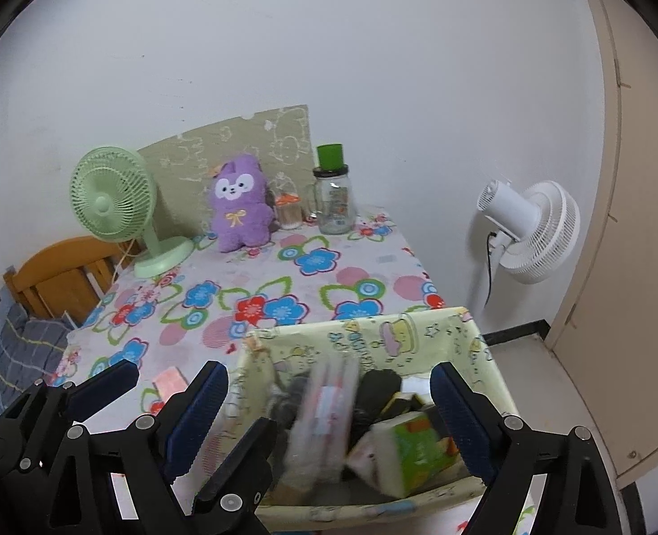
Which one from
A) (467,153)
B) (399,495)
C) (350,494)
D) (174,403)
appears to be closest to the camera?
(174,403)

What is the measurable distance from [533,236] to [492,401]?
0.56m

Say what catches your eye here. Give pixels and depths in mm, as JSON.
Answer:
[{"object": "yellow fabric basket", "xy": [425, 330], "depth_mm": 224}]

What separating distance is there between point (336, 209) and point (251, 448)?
505 mm

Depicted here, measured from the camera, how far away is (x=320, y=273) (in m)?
0.47

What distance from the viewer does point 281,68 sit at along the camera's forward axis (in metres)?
0.50

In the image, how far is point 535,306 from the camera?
99.1 cm

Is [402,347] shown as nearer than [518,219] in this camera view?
Yes

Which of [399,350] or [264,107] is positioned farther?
[264,107]

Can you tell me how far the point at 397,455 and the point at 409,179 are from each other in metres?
0.66

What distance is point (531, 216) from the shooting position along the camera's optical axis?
52.7cm

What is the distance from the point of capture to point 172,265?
1.847 ft

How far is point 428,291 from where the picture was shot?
0.39m

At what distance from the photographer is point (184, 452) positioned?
2.42 inches

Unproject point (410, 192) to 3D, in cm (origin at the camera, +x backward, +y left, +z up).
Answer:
(-68.8, -21.3, 20.0)

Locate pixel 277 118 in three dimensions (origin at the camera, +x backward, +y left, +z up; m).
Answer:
(-0.570, 0.118, 0.349)

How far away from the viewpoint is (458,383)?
0.09 metres

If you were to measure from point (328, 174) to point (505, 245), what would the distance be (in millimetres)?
475
